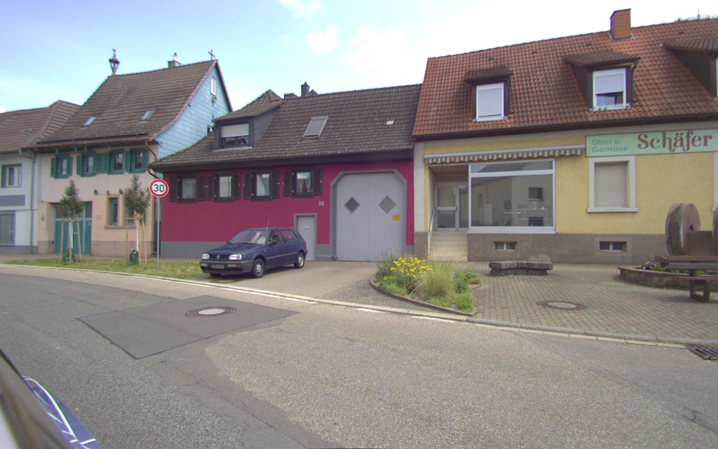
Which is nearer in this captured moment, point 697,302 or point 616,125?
point 697,302

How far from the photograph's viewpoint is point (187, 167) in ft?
57.5

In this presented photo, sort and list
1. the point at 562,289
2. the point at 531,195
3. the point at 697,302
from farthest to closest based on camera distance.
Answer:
the point at 531,195 > the point at 562,289 > the point at 697,302

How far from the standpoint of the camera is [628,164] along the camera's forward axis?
1258 centimetres

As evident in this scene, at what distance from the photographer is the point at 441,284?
7163 millimetres

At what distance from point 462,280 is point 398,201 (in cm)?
768

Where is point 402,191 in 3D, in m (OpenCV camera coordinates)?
(2.01, -1.26, 15.19)

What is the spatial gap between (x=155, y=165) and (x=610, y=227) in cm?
1933

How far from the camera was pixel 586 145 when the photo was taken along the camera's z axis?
41.9 feet

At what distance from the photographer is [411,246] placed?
14760mm

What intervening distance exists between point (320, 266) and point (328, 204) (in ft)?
10.2

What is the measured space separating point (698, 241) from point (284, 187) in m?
13.8

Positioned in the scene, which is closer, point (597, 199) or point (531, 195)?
point (597, 199)

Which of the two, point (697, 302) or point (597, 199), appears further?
point (597, 199)

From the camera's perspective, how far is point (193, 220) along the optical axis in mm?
18179

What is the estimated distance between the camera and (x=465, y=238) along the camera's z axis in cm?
1513

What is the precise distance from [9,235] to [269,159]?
61.5ft

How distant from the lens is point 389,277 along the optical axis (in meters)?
9.24

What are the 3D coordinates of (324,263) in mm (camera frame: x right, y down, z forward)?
(-1195, 1601, 15409)

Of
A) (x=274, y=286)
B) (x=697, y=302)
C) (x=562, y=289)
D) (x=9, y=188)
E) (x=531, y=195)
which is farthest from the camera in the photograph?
(x=9, y=188)

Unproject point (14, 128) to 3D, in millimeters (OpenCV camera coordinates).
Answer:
(-23032, -6280, 25363)

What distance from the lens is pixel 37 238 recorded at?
21.7 metres

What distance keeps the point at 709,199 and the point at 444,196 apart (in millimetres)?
9473
